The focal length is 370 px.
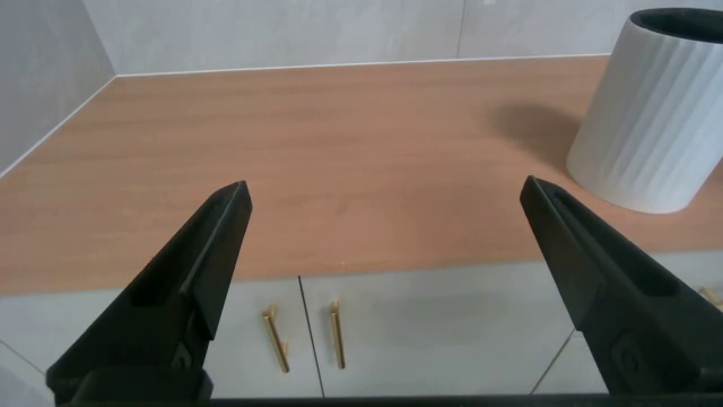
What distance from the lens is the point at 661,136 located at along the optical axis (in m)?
0.411

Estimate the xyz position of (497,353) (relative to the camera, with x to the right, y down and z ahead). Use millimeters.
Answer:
(228, 247, 612)

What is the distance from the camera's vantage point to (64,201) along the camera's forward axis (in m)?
0.487

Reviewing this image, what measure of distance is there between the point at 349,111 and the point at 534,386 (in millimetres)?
666

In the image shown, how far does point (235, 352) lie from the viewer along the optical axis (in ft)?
1.712

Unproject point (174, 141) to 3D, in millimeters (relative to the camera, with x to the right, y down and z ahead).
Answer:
(-308, -105, 603)

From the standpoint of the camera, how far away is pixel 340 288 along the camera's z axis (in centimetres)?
42.2

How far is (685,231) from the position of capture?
44.5 centimetres

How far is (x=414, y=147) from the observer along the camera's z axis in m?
0.585

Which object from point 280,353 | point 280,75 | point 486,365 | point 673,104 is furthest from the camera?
point 280,75

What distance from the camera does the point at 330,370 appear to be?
60.1 centimetres

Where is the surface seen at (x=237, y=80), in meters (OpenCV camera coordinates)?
(-0.271, -0.275, 0.806)

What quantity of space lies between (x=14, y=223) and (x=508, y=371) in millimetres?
797

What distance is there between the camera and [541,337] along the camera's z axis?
1.929 feet

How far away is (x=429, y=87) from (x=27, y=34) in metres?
0.722

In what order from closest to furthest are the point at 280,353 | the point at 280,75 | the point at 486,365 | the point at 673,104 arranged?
1. the point at 673,104
2. the point at 280,353
3. the point at 486,365
4. the point at 280,75

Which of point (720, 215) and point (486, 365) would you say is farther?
point (486, 365)

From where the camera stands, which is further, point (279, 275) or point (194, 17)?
point (194, 17)

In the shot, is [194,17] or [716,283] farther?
[194,17]

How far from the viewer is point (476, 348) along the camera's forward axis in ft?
1.945

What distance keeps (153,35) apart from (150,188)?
47.0 centimetres

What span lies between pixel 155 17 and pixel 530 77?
817mm

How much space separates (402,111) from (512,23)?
0.398 m
